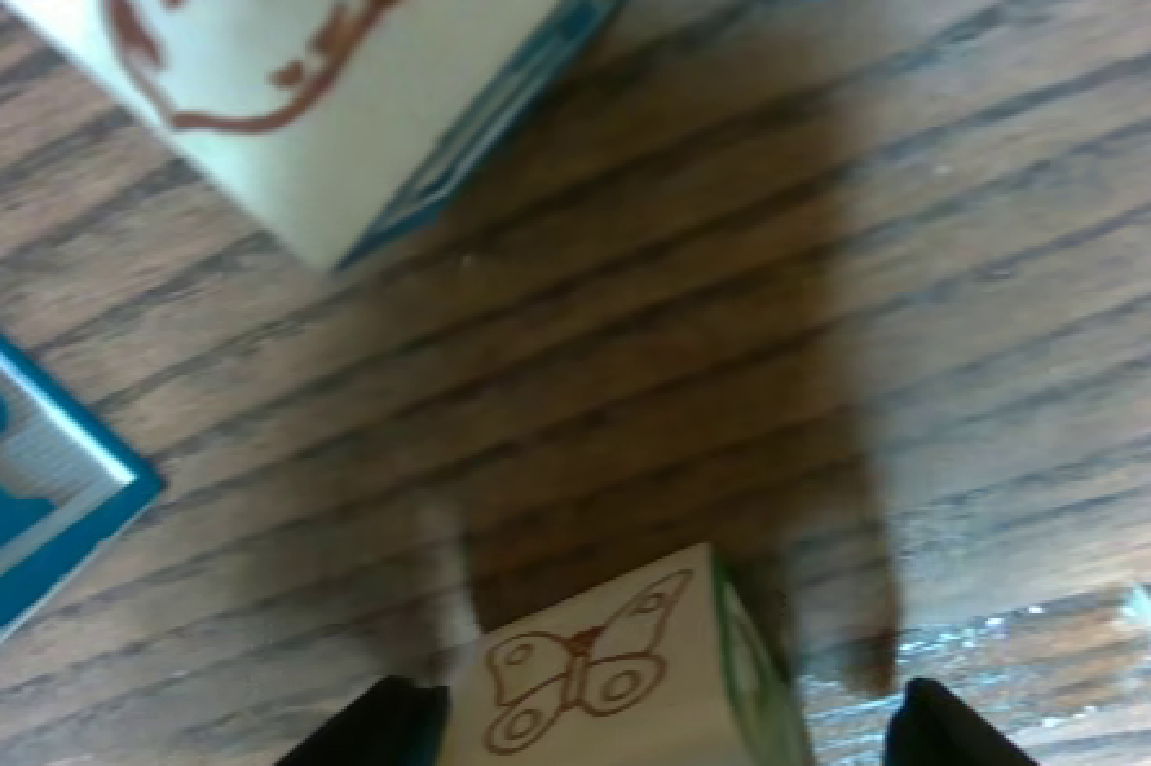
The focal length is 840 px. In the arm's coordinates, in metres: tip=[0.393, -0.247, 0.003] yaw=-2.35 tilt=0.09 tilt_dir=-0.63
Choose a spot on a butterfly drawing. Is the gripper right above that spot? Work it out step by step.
Butterfly drawing: at (593, 671)
Going straight down, the gripper lands at: (630, 726)
Gap right in the image: about -0.003 m
Gap up in the image: about 0.013 m
Image right, in the arm's axes = (cos(yaw), sin(yaw)) = (cos(-2.35), sin(-2.35)) = (-0.703, -0.711)
Image up, in the arm's axes = (-sin(yaw), cos(yaw)) = (0.711, -0.703)
Move = gap right * image right + gap up * image up = -0.003 * (-0.703, -0.711) + 0.013 * (0.711, -0.703) = (0.011, -0.007) m
New position = tip + move = (0.393, -0.247) + (0.011, -0.007) = (0.404, -0.254) m
Distance to move = sqrt(0.011^2 + (-0.007)^2) = 0.013 m
Lined up (within 0.02 m)? 0.013 < 0.02, so yes
